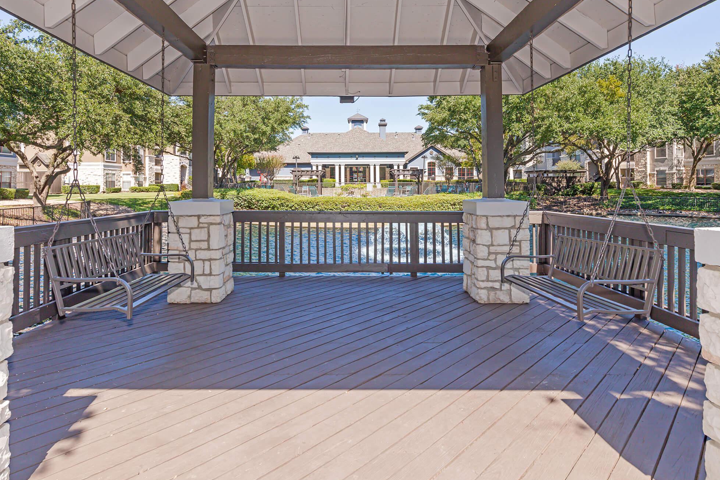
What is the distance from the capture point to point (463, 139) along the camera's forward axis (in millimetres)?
21139

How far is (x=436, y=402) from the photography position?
2.57 m

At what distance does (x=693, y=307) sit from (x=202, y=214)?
4.58 meters

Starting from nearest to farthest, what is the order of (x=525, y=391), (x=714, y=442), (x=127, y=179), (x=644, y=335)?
1. (x=714, y=442)
2. (x=525, y=391)
3. (x=644, y=335)
4. (x=127, y=179)

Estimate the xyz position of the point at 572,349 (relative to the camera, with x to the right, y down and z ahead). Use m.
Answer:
(1.63, 0.83, 3.41)

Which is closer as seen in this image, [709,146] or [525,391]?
[525,391]

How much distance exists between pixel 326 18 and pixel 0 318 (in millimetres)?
4247

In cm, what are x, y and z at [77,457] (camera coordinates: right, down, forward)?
(-129, 99, 205)

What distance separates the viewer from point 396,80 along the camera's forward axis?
5886 millimetres

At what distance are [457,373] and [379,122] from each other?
121 feet

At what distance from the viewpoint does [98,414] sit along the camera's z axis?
2.42 m

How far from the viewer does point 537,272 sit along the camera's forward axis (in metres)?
5.78

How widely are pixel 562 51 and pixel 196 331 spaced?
15.5 feet

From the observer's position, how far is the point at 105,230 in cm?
470

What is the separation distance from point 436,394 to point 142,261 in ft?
13.3

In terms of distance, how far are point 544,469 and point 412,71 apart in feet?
16.2

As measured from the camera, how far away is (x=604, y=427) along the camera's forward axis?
7.56ft

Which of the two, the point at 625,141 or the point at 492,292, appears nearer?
the point at 492,292

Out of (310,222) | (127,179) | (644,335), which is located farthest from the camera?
(127,179)

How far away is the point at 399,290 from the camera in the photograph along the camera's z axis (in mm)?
5325

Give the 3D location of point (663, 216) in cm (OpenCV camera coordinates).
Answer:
(1234, -100, 1787)

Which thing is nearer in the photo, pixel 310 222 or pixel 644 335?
pixel 644 335

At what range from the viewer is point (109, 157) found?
33.2 meters
